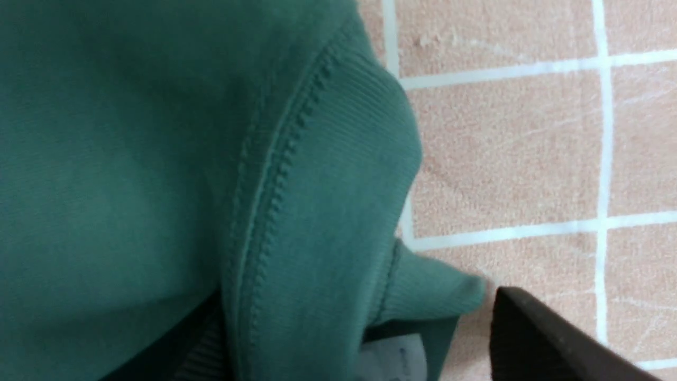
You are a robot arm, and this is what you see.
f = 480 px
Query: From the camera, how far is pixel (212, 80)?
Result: From where the picture was taken, pixel (212, 80) is about 10 cm away.
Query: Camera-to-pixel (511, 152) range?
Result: The distance from the camera to pixel (511, 152) is 11 cm.
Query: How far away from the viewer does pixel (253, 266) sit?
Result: The estimated depth of pixel (253, 266) from the camera is 9 cm.
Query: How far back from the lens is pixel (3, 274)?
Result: In this image, the depth of pixel (3, 274) is roughly 10 cm.
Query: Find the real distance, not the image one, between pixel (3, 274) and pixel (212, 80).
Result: The actual distance between pixel (3, 274) and pixel (212, 80) is close to 6 cm.
